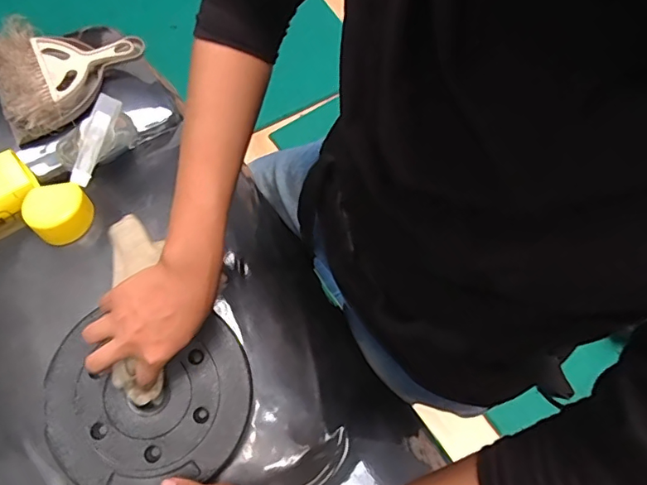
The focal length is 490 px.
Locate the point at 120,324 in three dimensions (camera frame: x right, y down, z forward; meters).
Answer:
(-0.162, 0.066, 0.381)

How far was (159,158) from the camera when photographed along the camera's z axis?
626 millimetres

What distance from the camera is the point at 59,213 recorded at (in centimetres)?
49.7

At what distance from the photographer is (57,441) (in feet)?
1.420

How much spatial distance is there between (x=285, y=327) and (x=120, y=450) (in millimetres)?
201

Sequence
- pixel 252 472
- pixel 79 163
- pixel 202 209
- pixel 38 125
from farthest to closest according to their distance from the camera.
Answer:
1. pixel 38 125
2. pixel 252 472
3. pixel 79 163
4. pixel 202 209

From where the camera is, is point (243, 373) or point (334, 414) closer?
point (243, 373)

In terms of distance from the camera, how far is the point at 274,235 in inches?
23.32

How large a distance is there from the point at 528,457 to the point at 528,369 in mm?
99

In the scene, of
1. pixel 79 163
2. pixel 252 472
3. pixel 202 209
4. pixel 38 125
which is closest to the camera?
pixel 202 209

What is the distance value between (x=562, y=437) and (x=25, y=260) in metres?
0.528

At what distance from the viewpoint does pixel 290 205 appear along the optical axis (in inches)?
23.47

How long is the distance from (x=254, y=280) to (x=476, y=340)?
0.271m

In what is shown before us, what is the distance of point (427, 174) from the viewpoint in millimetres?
230

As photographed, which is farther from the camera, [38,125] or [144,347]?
[38,125]

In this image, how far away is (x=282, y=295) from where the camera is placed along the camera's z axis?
563mm

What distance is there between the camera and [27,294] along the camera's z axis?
1.670 ft

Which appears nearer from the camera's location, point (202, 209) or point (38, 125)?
point (202, 209)

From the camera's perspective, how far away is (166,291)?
0.378m

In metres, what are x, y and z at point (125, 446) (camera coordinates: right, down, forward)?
(-0.181, 0.187, 0.438)

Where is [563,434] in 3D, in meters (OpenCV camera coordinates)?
(0.129, 0.103, 0.275)

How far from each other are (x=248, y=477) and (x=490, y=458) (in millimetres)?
275

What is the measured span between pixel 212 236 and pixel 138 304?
3.14 inches
